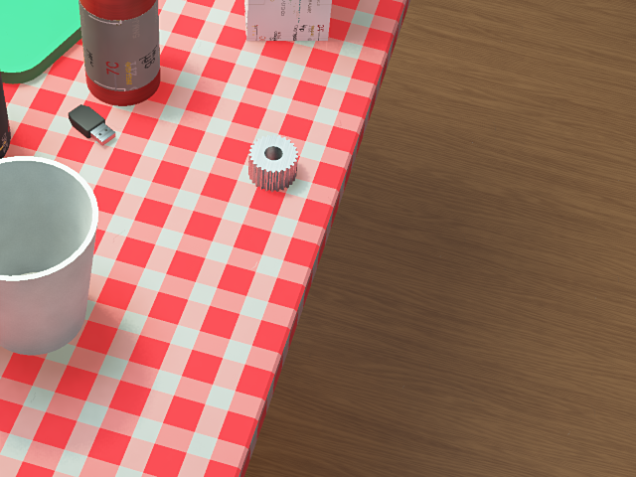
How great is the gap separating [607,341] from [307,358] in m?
0.345

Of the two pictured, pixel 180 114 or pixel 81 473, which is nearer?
pixel 81 473

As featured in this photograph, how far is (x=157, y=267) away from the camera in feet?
2.814

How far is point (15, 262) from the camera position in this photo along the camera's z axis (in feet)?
2.736

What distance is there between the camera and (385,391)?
152.7 cm

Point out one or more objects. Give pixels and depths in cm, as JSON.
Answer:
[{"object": "gear", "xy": [272, 163], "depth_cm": 88.8}]

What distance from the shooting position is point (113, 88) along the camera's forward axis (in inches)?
36.25

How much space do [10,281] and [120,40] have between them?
8.51 inches

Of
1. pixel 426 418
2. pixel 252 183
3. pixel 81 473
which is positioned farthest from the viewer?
pixel 426 418

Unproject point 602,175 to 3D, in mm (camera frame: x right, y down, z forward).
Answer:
(356, -79, 1734)

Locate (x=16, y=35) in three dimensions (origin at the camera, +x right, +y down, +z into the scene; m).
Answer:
(-0.208, -0.140, 0.959)

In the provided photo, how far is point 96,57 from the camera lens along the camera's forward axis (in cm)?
90.2

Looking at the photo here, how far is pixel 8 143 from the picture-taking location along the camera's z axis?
896 millimetres

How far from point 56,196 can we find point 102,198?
92mm

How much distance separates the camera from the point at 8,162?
778 mm

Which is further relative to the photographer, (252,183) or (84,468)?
(252,183)

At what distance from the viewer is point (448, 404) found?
1522 millimetres

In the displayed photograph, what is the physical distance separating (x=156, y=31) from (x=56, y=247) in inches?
6.60
